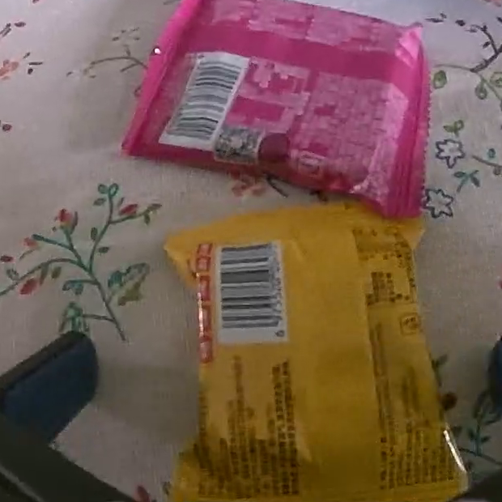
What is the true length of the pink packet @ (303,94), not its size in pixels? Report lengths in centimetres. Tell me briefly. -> In real life, the pink packet @ (303,94) is about 9 cm long.
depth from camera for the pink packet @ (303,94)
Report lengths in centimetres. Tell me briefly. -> The pink packet @ (303,94) sits 17 cm from the camera.
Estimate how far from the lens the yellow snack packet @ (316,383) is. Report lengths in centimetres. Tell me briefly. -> Along the camera's viewing axis, the yellow snack packet @ (316,383) is 13 cm out.
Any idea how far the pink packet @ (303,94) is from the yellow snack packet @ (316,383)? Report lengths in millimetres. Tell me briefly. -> From the pink packet @ (303,94) to the yellow snack packet @ (316,383) it is 82 mm.
